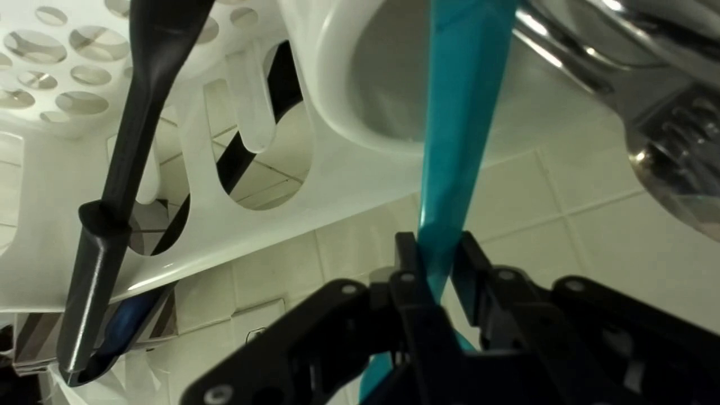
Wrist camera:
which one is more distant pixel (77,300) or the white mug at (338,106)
pixel (77,300)
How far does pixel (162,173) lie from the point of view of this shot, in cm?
35 centimetres
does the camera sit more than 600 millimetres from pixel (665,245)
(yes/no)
no
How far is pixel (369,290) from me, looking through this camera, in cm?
12 centimetres
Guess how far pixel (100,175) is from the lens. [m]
0.26 metres
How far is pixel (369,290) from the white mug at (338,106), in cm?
6 centimetres
